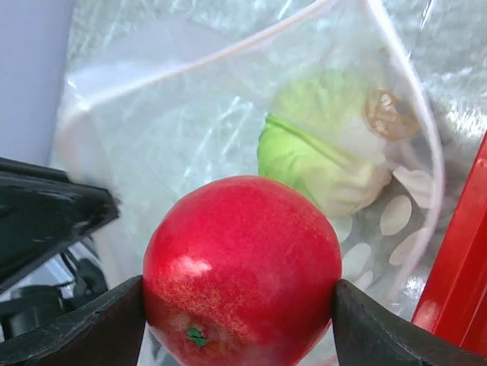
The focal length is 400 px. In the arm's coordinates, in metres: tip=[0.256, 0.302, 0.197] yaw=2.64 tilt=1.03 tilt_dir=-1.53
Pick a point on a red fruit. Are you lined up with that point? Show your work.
Red fruit: at (242, 268)
Going straight down, the gripper lands at: (238, 287)
Gap right in the picture ≈ 0.018 m
Gap up in the picture ≈ 0.010 m
Picture right, in the arm's axes = (cos(yaw), sin(yaw)) = (cos(2.64), sin(2.64)) = (-0.877, 0.481)
Picture up, in the arm's axes = (-sin(yaw), cos(yaw)) = (-0.481, -0.877)
Move = gap right × picture right + gap up × picture up = 0.018 × (-0.877, 0.481) + 0.010 × (-0.481, -0.877) = (-0.021, 0.000) m
New position = tip + move = (0.256, 0.302) + (-0.021, 0.000) = (0.235, 0.302) m
Distance to move = √((-0.021)² + 0.000²) = 0.021 m
Lined up (within 0.02 m)? 0.021 ≥ 0.02, so no
